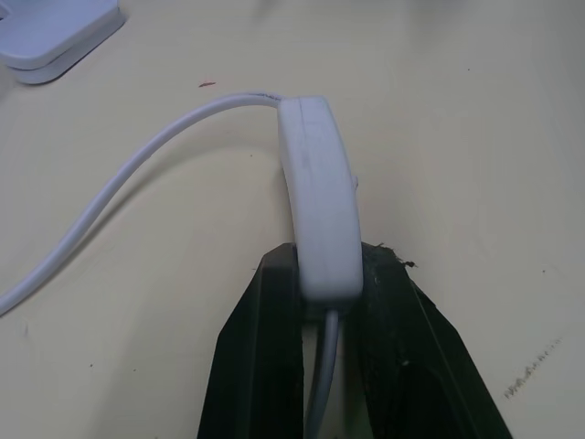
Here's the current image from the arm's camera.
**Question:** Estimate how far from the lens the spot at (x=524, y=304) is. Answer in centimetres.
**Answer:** Roughly 9.3cm.

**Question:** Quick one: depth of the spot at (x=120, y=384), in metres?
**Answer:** Roughly 0.091m.

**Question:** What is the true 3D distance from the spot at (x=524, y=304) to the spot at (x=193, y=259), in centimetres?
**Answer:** Roughly 9.2cm.

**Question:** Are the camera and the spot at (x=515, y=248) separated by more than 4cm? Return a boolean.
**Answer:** True

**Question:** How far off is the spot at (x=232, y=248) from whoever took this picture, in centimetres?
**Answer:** Roughly 10.9cm.

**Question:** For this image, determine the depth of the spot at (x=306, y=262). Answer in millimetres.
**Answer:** Roughly 76mm.

